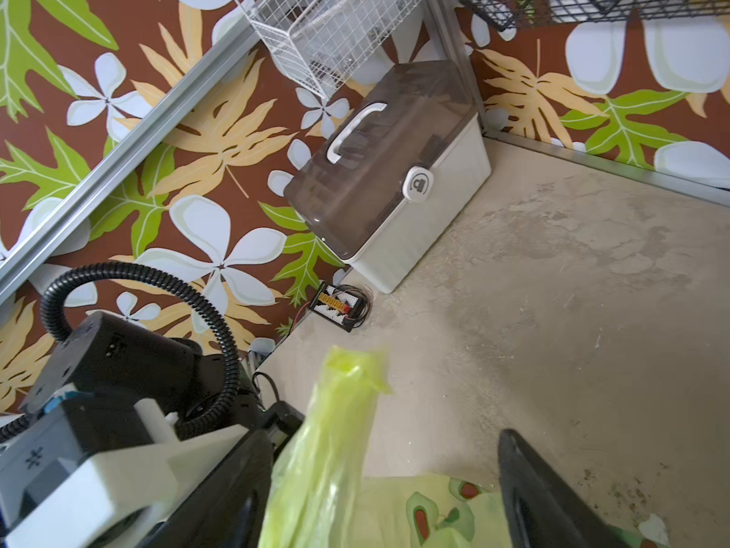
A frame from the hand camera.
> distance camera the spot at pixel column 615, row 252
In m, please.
0.393 meters
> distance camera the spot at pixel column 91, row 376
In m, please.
0.170 meters
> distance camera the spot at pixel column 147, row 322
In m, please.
0.610 meters
